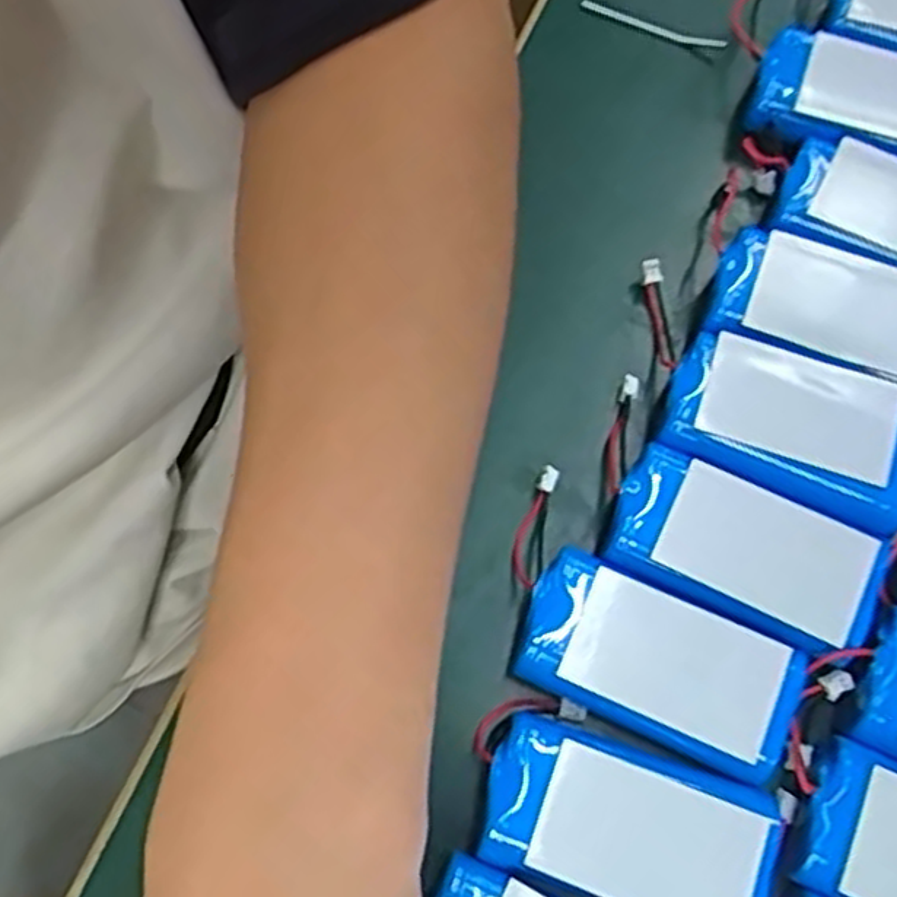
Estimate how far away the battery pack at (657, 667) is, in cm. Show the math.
Opposite edges: (526, 604), (791, 724)
Physical span ≈ 7.4 cm
Span in pixels = √((791 - 526)² + (724 - 604)²) = 291 px
Focal length ≈ 950 px
Distance = focal length × physical span / span in pixels = 950 × 7.4 / 291 = 24.2 cm
